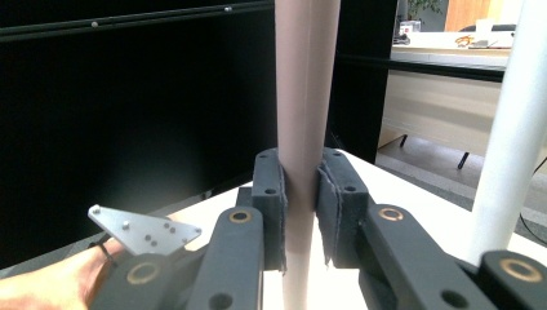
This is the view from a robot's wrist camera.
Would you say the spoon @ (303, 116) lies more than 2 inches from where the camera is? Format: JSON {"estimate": true}
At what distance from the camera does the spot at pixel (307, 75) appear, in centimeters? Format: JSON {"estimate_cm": 7.6}
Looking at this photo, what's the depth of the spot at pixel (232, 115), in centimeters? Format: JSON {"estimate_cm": 148.6}
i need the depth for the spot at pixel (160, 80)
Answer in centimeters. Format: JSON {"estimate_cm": 121.5}
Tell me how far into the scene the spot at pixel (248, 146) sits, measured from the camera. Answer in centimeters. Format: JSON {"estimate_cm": 161.8}
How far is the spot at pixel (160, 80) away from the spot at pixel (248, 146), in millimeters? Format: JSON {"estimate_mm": 598}
